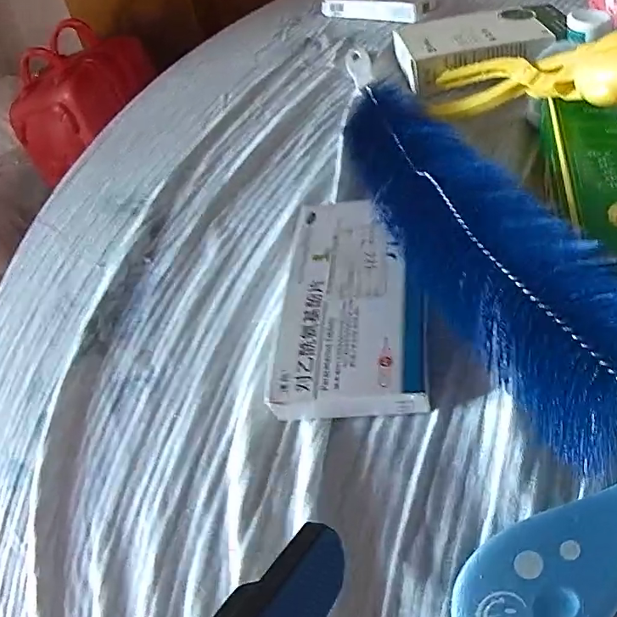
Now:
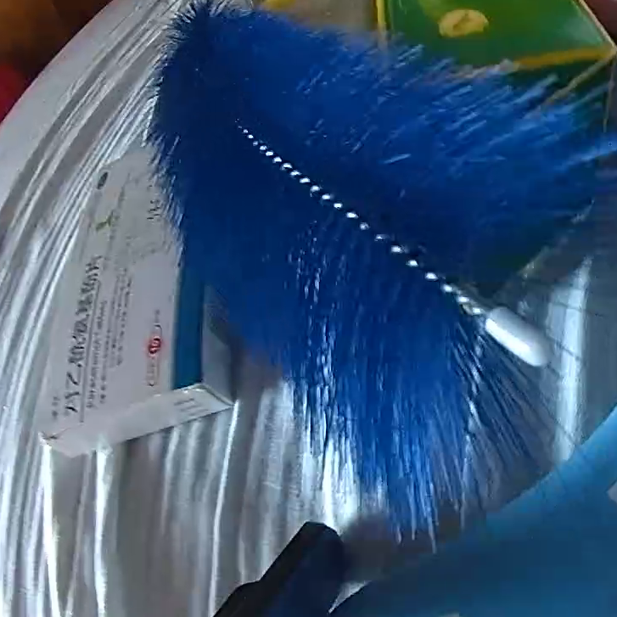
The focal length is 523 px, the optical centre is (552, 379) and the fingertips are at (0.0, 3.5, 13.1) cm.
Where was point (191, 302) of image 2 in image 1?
[414, 337]
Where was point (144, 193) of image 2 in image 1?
[359, 245]
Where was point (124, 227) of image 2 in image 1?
[343, 265]
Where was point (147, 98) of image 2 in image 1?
[324, 145]
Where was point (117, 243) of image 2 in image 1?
[338, 277]
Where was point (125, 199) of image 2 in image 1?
[339, 242]
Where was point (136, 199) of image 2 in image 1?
[351, 246]
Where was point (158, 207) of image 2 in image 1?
[375, 260]
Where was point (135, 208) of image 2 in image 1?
[351, 253]
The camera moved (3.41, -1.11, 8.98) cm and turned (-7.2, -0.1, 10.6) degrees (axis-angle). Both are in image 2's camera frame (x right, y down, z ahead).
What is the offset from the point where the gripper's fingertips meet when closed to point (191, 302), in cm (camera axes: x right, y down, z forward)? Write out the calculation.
In image 1: (414, 337)
Lens distortion: too large to triangulate
Depth by eye ≈ 12.1 cm
Right of the camera ≈ -10.2 cm
Down from the camera ≈ -2.2 cm
From the fingertips = (right, down, depth) - fingertips = (-10.2, -2.2, 12.1) - (0.0, 3.5, 13.1) = (-10.2, -5.7, -1.0) cm
Would closing now pinch that exact spot? no
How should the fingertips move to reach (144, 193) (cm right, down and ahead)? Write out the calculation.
In image 1: (359, 245)
Lens distortion: too large to triangulate
Depth by eye ≈ 14.5 cm
Right of the camera ≈ -15.6 cm
Down from the camera ≈ -7.1 cm
From the fingertips = (right, down, depth) - fingertips = (-15.6, -7.1, 14.5) - (0.0, 3.5, 13.1) = (-15.6, -10.6, 1.4) cm
Would closing now pinch that exact spot? no
